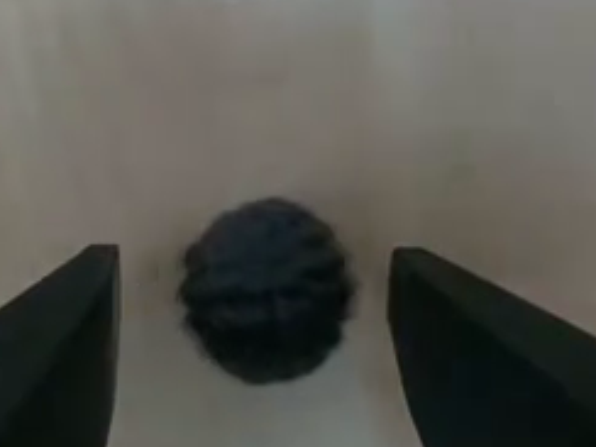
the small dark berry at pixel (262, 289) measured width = 2.2 centimetres
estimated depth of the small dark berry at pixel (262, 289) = 10.2 centimetres
